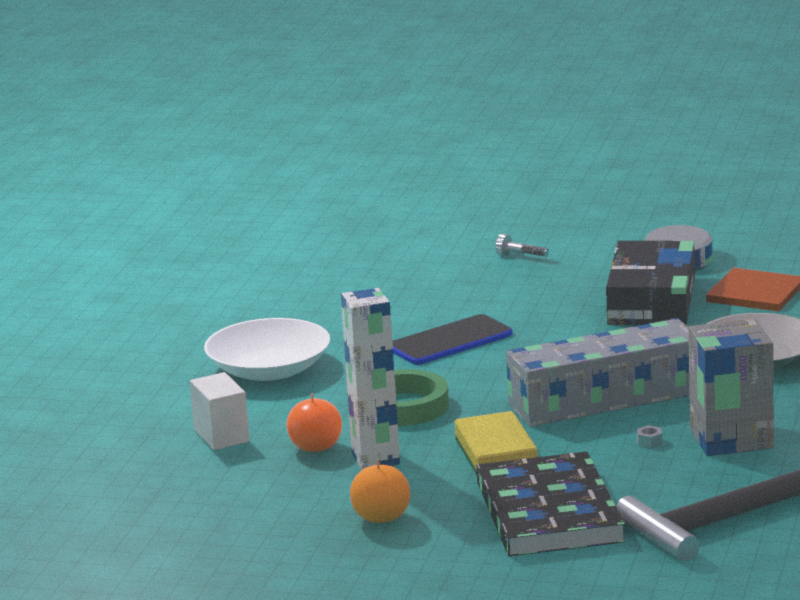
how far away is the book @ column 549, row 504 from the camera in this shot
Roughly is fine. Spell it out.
Two hundred eighty-one centimetres.
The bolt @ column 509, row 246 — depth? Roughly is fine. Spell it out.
Three hundred fifty-one centimetres.
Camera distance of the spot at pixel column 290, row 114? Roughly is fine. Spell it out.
Four hundred eleven centimetres.
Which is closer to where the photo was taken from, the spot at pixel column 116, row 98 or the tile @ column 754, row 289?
The tile @ column 754, row 289.
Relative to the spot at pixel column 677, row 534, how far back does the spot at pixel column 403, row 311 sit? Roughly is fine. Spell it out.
Sixty-four centimetres.
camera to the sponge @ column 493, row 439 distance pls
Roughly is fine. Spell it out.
Two hundred ninety-six centimetres.
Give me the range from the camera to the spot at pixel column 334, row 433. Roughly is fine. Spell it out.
Two hundred ninety-nine centimetres.
